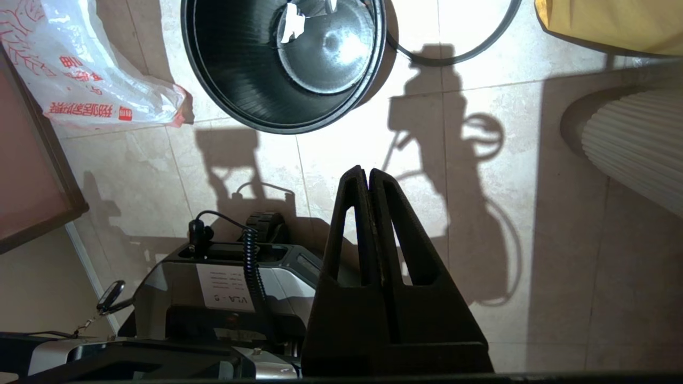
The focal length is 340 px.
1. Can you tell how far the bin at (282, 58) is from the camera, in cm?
67.6
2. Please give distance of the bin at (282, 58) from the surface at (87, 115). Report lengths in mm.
464
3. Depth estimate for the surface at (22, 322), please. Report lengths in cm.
80.0
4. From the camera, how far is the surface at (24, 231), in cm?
78.4
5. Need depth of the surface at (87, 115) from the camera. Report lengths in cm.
76.4
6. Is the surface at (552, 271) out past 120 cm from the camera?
nope
